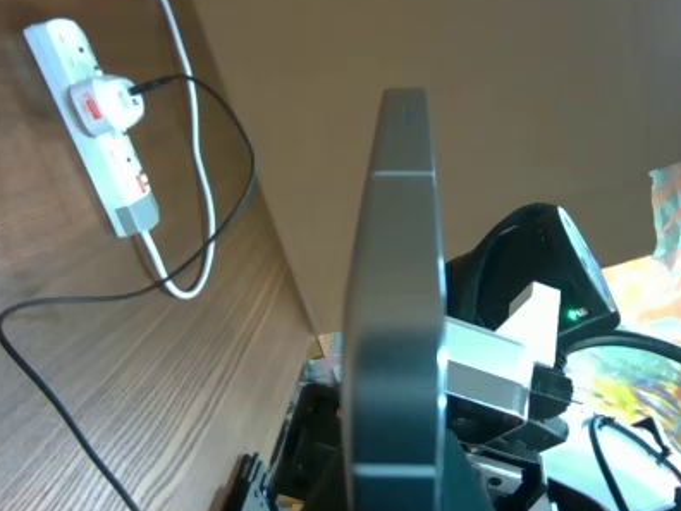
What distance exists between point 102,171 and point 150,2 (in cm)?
30.7

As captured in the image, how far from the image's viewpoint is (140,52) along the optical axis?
0.687 meters

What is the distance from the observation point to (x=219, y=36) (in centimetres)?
87.9

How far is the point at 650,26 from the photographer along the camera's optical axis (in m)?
0.770

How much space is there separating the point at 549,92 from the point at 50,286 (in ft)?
2.334

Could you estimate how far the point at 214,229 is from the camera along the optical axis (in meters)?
0.760

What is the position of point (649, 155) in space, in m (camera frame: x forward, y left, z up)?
(0.842, -0.494, 0.160)

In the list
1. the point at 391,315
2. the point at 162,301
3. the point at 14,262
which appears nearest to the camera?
the point at 391,315

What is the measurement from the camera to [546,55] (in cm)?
80.9

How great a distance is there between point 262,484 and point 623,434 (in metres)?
0.457

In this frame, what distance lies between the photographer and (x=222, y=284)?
30.02 inches

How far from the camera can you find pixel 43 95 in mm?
516

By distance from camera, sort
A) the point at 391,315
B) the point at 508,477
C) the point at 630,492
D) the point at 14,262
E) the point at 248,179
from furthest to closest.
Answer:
1. the point at 248,179
2. the point at 14,262
3. the point at 630,492
4. the point at 508,477
5. the point at 391,315

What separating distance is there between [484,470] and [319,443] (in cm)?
6.3

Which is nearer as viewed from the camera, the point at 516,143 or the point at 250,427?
the point at 250,427

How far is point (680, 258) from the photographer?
7.414 feet

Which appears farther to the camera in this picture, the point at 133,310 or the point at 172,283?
the point at 172,283

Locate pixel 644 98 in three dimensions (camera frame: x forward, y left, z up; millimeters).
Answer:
(810, -467, 242)

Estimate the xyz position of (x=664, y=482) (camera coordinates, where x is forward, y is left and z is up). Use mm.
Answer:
(389, -241, -170)

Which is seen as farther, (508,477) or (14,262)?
(14,262)

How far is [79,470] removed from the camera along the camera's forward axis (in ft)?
1.503

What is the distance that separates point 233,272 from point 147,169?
20.5 centimetres

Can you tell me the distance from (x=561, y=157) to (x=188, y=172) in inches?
22.14
